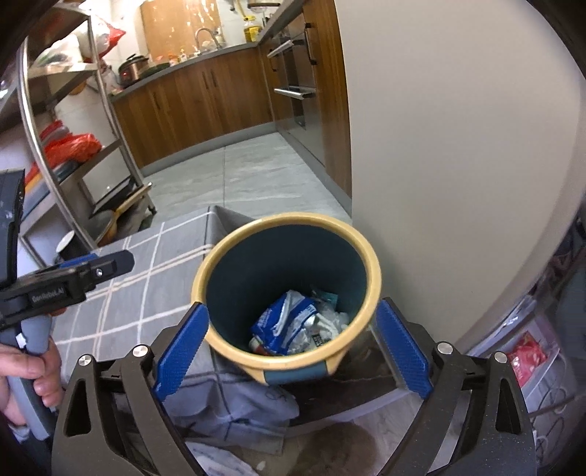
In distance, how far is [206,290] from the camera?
308mm

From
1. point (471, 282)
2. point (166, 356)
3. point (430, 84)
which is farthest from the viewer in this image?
point (471, 282)

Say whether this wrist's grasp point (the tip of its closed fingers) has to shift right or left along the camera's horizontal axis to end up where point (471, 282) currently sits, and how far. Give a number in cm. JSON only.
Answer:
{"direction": "right", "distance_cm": 16.1}

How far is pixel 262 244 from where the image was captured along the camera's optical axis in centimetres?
39.8

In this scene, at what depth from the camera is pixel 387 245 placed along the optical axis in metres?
0.310

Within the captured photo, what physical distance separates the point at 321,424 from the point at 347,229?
0.374m

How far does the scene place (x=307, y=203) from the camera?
872mm

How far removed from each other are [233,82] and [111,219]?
4.335 feet

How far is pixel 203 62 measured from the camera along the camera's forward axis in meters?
1.153

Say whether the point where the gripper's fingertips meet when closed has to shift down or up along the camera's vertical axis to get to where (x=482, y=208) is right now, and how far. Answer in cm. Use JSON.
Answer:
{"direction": "up", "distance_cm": 6.3}

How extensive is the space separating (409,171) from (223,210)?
1.448 feet

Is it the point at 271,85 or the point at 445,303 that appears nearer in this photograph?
the point at 445,303

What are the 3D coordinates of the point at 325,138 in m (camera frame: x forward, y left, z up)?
(0.721, -0.109, 0.358)

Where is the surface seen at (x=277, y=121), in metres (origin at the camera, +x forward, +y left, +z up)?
(1.502, 0.120, 0.899)

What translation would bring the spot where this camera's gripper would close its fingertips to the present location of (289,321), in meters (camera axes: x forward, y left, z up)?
(0.280, 0.008, -0.114)

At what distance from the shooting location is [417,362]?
67mm

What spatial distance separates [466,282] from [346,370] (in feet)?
1.124

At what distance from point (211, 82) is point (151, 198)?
3.121ft

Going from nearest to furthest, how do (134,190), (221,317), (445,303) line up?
1. (445,303)
2. (221,317)
3. (134,190)

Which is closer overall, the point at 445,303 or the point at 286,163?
the point at 445,303

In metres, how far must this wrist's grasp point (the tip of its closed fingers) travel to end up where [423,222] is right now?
0.173

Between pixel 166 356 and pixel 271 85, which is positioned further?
pixel 271 85

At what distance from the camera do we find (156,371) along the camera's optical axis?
0.061 meters

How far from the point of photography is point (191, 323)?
0.092 m

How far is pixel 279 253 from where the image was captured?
0.419 metres

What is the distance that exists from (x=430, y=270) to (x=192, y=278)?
35.8cm

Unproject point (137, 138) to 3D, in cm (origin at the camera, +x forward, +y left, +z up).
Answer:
(135.8, 126.1, 83.8)
